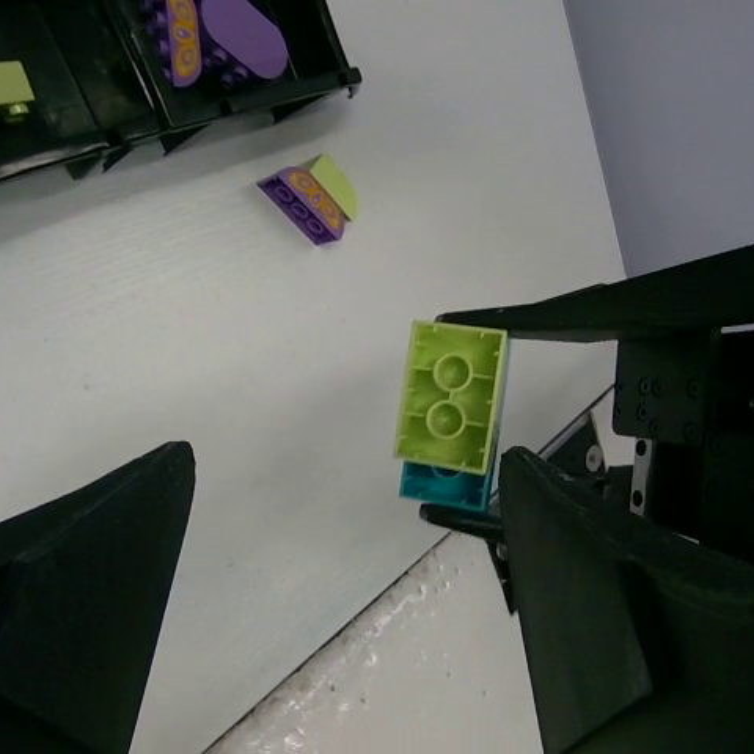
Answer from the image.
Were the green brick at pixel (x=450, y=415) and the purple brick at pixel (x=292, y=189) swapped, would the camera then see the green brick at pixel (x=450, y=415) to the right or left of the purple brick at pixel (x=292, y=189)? left
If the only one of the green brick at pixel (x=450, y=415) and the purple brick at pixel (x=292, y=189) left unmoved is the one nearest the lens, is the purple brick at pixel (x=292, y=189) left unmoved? no
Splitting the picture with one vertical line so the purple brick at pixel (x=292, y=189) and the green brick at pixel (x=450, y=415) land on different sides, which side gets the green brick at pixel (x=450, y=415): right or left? right
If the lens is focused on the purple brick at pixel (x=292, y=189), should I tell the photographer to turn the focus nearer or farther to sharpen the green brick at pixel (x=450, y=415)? nearer
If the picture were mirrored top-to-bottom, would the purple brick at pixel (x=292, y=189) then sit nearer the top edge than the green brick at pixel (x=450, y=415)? no
